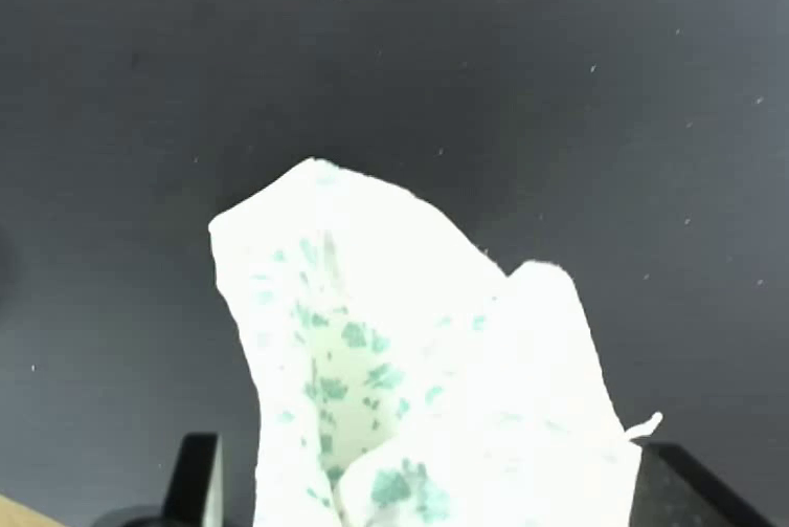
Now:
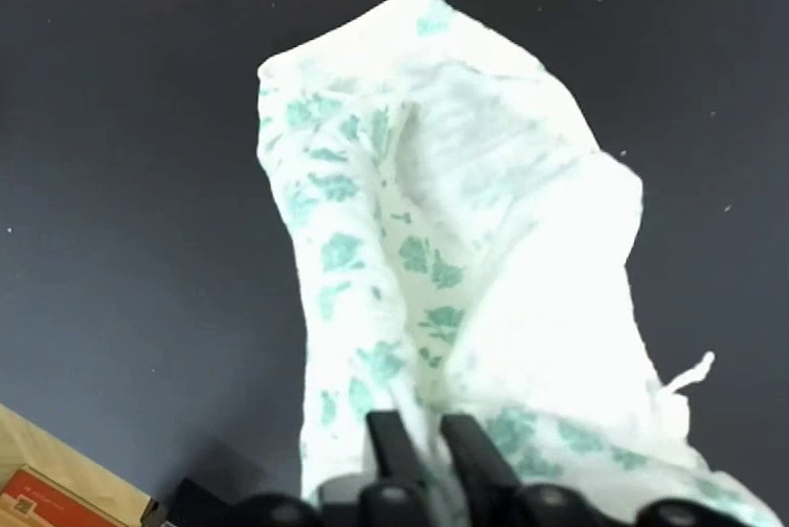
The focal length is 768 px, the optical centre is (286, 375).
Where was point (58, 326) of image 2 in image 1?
[78, 439]
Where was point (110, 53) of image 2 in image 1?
[99, 227]
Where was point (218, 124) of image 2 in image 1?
[185, 267]
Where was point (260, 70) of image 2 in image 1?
[209, 226]
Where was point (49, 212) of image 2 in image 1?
[63, 349]
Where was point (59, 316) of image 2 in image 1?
[79, 431]
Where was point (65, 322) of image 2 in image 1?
[84, 435]
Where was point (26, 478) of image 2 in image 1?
out of view
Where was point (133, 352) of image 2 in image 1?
[142, 452]
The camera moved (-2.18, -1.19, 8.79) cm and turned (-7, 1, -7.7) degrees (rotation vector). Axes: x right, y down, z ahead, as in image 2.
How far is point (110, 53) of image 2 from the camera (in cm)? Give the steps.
Match in image 1: (99, 227)
Lens distortion: small
Corrected for the turn = (99, 227) rotated by (7, -1, 7.7) degrees = (107, 100)
Parallax in y = 100 - 53 = 47 px
Pixels from centre = 100 - 375 = -275 px
Depth = (focal length * move down - pixels from centre * move ahead) / parallax = (768 * (-1.19) - (-275) * 8.79) / 47 = (-913.92 - (-2417.25)) / 47 = 1503.33 / 47 = 32.0 cm
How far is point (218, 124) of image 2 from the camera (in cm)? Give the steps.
Match in image 1: (185, 267)
Lens distortion: small
Corrected for the turn = (185, 267) rotated by (7, -1, 7.7) degrees = (191, 155)
Parallax in y = 155 - 124 = 31 px
Pixels from centre = 155 - 375 = -220 px
Depth = (focal length * move down - pixels from centre * move ahead) / parallax = (768 * (-1.19) - (-220) * 8.79) / 31 = (-913.92 - (-1933.8)) / 31 = 1019.88 / 31 = 32.9 cm
